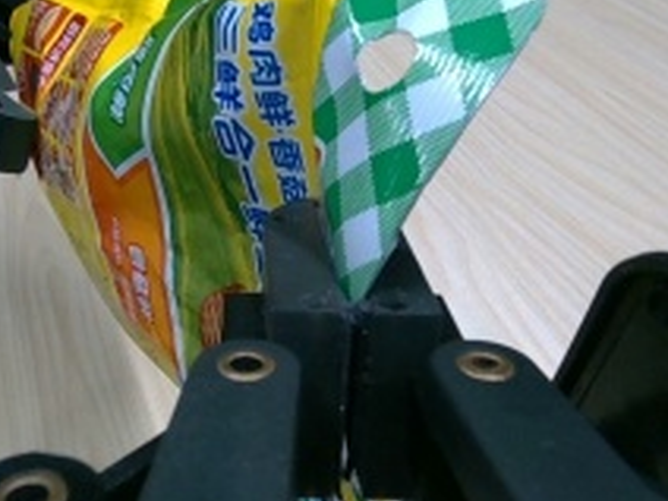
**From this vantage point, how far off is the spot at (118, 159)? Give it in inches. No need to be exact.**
6 in

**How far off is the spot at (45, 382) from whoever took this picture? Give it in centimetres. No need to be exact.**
28 cm

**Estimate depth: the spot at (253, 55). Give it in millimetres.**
98 mm

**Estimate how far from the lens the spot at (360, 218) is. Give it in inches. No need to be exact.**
3 in

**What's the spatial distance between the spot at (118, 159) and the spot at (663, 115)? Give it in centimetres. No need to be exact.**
37 cm

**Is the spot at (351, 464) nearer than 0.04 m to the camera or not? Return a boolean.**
false

